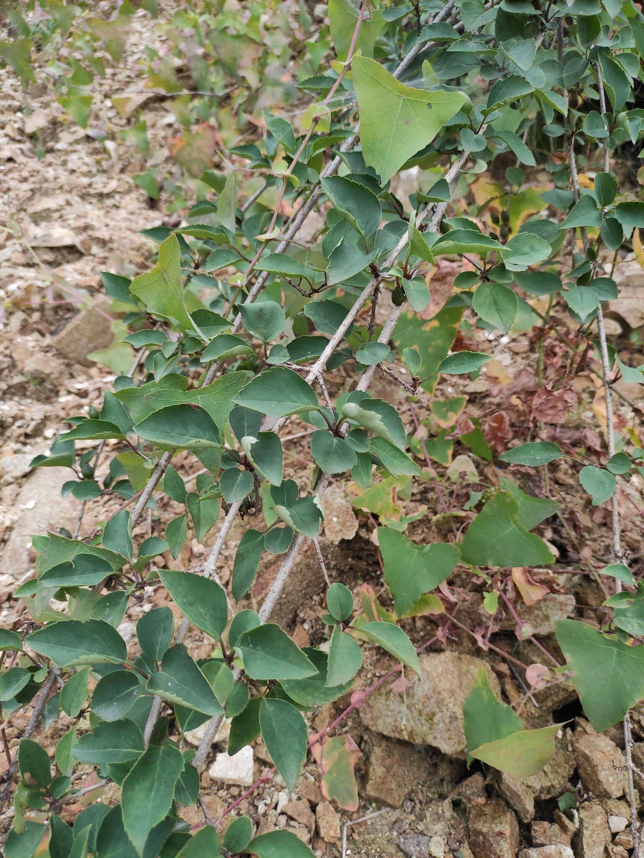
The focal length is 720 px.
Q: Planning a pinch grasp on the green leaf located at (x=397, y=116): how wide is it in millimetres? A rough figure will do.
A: 60
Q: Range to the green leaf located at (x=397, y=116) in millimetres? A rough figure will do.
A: 387
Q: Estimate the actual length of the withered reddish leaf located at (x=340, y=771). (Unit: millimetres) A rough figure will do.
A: 51
